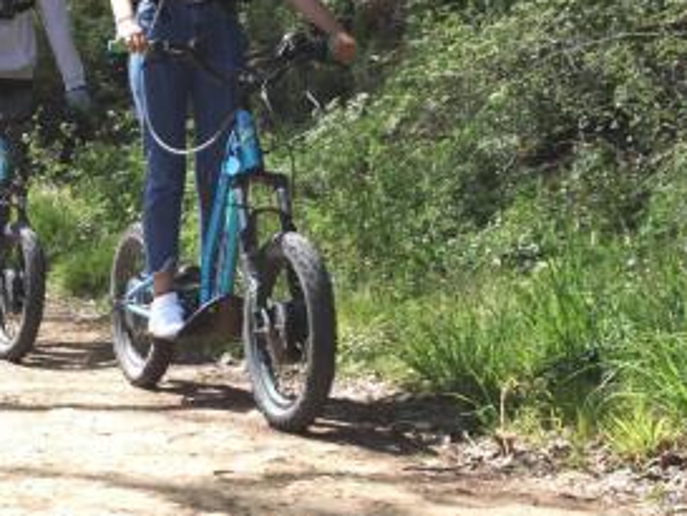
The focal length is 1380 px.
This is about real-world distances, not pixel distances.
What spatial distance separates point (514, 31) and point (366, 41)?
12.7 ft

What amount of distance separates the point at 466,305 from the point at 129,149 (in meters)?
6.02

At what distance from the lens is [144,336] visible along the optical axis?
242 inches

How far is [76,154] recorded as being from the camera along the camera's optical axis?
462 inches

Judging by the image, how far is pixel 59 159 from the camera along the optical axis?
42.1 feet

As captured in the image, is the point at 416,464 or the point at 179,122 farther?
the point at 179,122

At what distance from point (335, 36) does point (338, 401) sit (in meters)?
1.48

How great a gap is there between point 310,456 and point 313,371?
0.31 metres

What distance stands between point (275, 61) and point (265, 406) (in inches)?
51.0

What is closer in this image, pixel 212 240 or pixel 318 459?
pixel 318 459

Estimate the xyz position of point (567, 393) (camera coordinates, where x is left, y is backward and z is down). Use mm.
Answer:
(-794, -5098, 483)

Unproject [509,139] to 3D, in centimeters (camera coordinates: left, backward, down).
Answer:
(-91, -773, -65)

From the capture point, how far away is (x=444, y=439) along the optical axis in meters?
5.03

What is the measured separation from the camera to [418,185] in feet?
26.9

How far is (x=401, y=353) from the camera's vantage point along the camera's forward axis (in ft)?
18.7

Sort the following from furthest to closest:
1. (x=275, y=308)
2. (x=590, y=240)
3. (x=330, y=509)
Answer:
(x=590, y=240) → (x=275, y=308) → (x=330, y=509)

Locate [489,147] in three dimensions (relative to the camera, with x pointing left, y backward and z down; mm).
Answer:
(-802, -7772, -616)

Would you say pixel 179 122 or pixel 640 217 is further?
pixel 640 217

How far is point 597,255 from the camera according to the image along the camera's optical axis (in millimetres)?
6417

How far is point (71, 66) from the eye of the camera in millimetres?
6751

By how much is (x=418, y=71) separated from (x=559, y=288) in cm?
300

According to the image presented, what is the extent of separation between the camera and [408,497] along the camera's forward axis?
14.0 feet

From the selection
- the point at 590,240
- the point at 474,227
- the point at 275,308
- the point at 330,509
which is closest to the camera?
the point at 330,509
